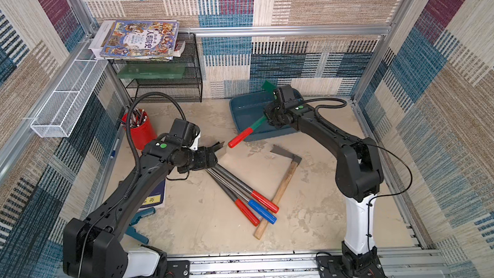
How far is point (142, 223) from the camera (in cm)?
85.6
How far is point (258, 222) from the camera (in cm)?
83.5
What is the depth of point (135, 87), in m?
1.19
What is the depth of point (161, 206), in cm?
87.8
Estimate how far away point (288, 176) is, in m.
0.94
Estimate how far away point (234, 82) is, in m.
1.20
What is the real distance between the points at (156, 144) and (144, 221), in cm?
43.8
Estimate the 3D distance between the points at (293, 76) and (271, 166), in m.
0.47
